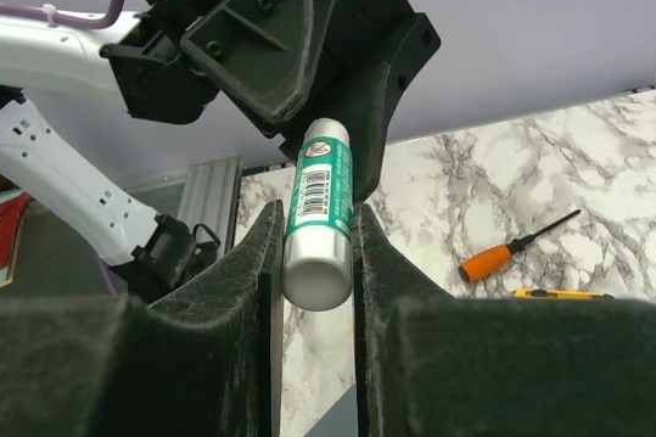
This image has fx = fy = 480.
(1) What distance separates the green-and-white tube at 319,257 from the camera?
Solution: 4.6in
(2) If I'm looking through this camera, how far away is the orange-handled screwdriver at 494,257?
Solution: 22.5in
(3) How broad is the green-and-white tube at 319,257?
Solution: 0.7in
